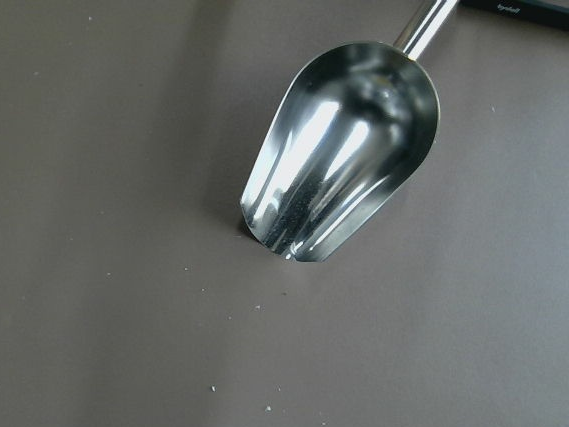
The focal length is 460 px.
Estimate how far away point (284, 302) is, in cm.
32.1
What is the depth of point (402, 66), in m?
0.290
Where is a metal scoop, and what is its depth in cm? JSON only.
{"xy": [352, 130], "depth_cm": 30.6}
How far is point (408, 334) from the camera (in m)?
0.317
